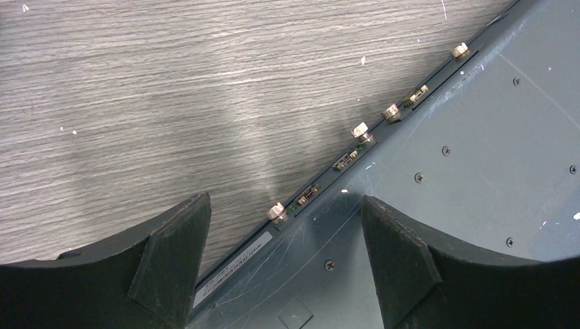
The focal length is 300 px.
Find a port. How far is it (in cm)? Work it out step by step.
Position in the image: (312, 188)
Edge pixels: (296, 204), (317, 184)
Apparent size = √((317 − 296)² + (204 − 184)²) = 29 px
Real size ≈ 1.7 cm
Depth = focal length × real size / apparent size = 300 × 1.7 / 29 = 17.6 cm
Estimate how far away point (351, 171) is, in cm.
15.8
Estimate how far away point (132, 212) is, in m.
0.168
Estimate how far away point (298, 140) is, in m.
0.192
